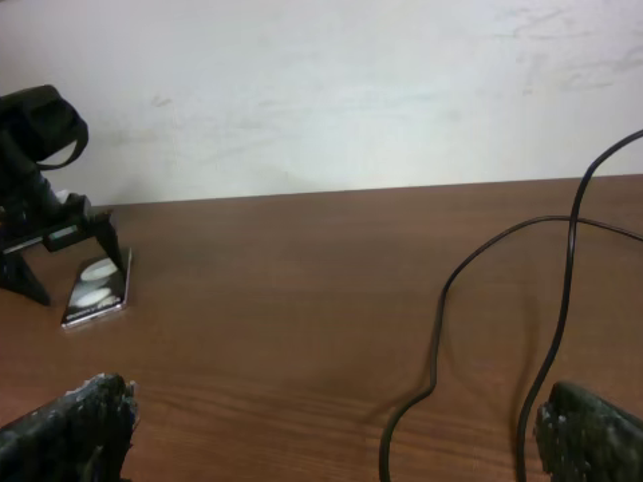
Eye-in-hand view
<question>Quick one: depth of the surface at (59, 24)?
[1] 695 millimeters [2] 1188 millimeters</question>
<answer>1</answer>
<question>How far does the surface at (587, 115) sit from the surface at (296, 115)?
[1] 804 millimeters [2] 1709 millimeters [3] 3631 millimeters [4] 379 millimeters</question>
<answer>4</answer>
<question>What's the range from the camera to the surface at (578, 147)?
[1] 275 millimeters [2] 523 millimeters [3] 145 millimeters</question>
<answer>2</answer>
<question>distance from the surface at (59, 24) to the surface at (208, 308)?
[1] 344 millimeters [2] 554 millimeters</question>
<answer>2</answer>
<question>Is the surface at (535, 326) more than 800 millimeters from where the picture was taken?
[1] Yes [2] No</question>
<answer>2</answer>
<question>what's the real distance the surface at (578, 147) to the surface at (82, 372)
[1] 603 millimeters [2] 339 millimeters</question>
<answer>1</answer>
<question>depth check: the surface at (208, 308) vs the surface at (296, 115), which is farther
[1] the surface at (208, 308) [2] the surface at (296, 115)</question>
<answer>2</answer>
